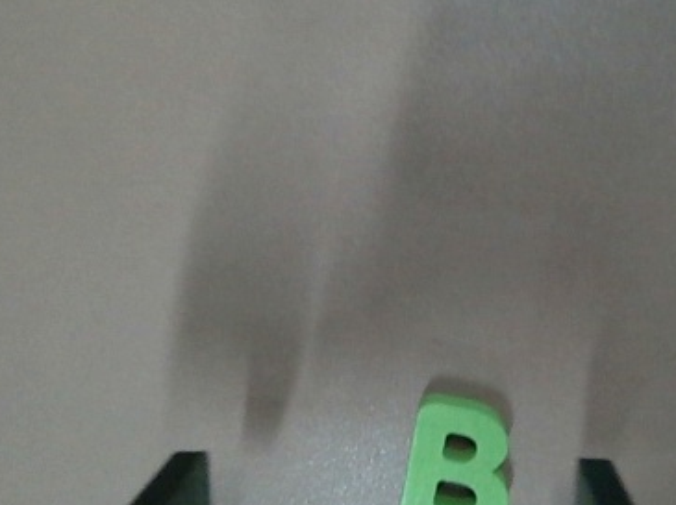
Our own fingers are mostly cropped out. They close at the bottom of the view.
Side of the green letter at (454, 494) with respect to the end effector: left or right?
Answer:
right
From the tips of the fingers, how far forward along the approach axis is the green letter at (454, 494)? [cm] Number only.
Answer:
1.0
